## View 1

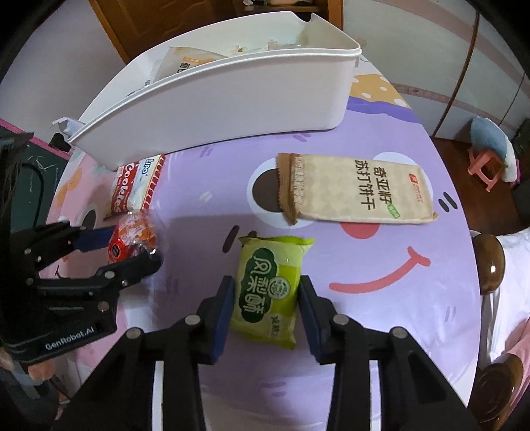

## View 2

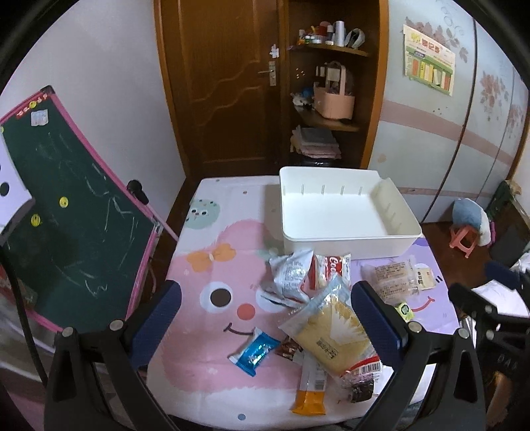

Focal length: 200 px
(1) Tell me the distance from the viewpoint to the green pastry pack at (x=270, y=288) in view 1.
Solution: 11.3cm
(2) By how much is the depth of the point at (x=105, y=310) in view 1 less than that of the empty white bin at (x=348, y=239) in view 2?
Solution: 27.7cm
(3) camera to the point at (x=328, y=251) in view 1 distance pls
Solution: 13.3cm
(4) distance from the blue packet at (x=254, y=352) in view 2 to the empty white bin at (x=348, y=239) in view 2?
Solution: 25.3cm
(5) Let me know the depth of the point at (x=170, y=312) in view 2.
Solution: 8.9cm
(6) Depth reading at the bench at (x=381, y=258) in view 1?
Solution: 12.5cm
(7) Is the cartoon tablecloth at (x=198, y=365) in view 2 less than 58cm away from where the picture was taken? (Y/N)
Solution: Y
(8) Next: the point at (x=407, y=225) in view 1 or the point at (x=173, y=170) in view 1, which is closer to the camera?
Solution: the point at (x=407, y=225) in view 1
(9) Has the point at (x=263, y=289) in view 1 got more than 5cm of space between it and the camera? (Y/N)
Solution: Y
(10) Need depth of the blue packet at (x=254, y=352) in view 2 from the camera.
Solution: 28.2cm
